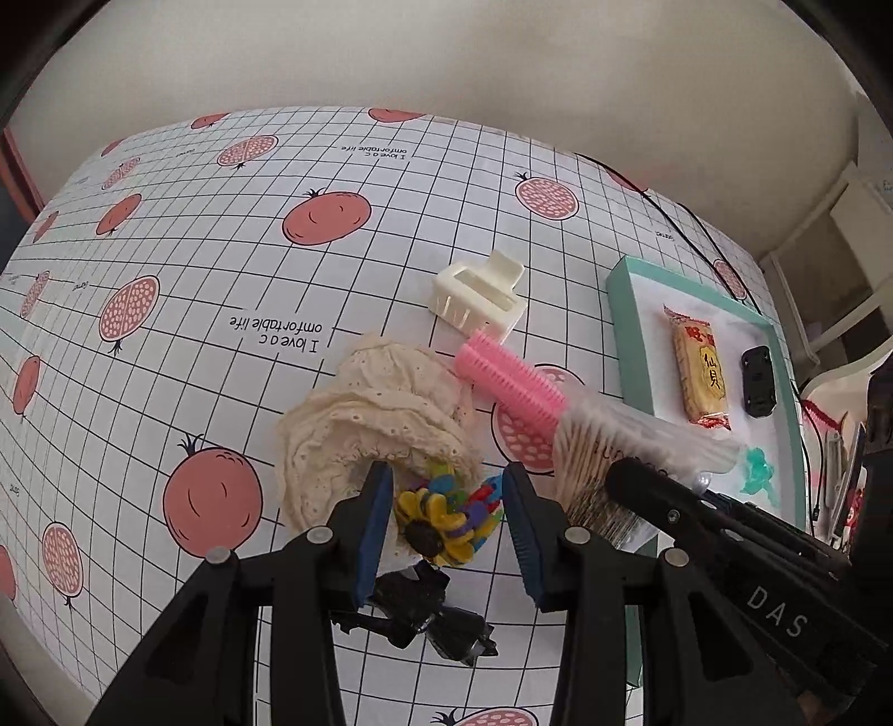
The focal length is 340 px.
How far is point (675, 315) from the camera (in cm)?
22.5
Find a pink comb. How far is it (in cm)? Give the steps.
Location: (528, 394)
Edge pixels: (500, 402), (527, 364)
Apparent span = sqrt((527 - 500)^2 + (402 - 364)^2) = 47 px
Real span: about 2.5 cm
Distance from the camera = focal length * real span / apparent span = 340 * 2.5 / 47 = 18.1 cm
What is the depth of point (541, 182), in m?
0.289
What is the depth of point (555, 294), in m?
0.234
